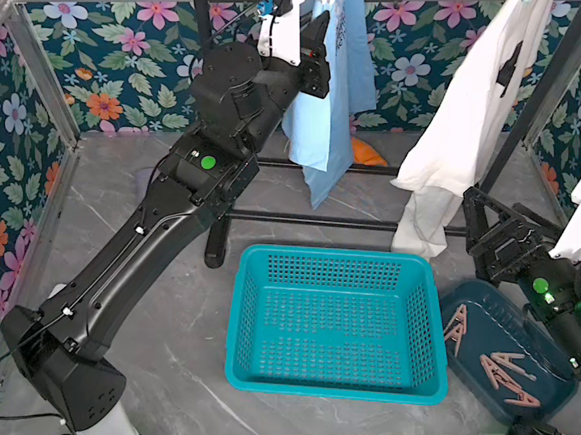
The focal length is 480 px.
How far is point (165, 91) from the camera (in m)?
1.16
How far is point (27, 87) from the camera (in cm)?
107.6
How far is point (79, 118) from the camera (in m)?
1.23
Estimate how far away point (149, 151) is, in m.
1.20
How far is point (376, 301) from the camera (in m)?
0.94
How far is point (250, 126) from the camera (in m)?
0.51
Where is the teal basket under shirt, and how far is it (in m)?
(365, 331), 0.902 m
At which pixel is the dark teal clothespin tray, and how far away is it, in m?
(492, 339), 0.890 m
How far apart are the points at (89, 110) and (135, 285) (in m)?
0.88
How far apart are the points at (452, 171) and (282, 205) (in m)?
0.45
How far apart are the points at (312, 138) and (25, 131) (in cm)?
74.2
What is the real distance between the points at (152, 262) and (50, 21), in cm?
77.8
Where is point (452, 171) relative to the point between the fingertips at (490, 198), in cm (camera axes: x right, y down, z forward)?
0.7, -3.5, 14.4
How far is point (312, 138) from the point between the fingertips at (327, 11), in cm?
16.6
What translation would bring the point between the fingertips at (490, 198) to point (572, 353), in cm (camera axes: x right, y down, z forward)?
1.9, 14.1, -12.9
